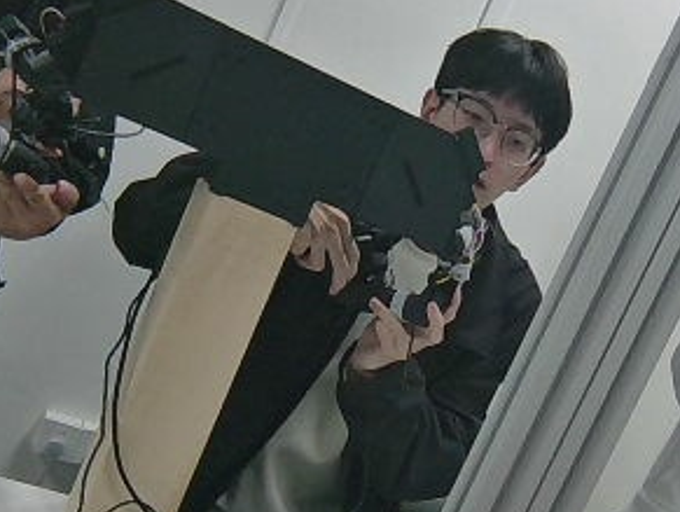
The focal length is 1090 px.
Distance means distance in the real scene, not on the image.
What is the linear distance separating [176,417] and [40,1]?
22.97 inches

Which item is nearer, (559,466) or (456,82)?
(559,466)

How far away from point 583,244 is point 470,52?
864mm

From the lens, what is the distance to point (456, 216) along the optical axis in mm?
1173

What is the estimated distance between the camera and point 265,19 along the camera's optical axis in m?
2.411

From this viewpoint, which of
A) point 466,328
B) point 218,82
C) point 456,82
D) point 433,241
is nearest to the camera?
point 218,82

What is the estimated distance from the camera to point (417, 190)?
1.150 meters

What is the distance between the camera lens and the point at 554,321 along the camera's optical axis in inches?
20.96

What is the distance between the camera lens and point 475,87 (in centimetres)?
134.3

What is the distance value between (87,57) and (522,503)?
66.5 centimetres

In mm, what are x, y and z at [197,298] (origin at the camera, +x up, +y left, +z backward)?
(-43, 143, -1118)

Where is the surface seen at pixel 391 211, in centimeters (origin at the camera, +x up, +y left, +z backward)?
(4.6, -5.4, -114.9)

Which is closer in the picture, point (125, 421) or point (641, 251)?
point (641, 251)

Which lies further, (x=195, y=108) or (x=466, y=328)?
(x=466, y=328)

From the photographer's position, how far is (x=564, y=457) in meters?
0.542

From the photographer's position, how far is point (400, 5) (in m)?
2.471

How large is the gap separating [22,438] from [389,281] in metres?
1.510

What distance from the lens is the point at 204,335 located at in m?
1.127

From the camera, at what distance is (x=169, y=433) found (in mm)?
1139

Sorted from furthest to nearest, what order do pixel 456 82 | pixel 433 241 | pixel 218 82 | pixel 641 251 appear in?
pixel 456 82, pixel 433 241, pixel 218 82, pixel 641 251

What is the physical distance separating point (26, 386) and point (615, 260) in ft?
6.947

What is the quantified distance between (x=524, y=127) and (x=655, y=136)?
0.839 meters

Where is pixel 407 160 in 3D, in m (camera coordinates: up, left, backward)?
(0.099, -0.071, -1.139)
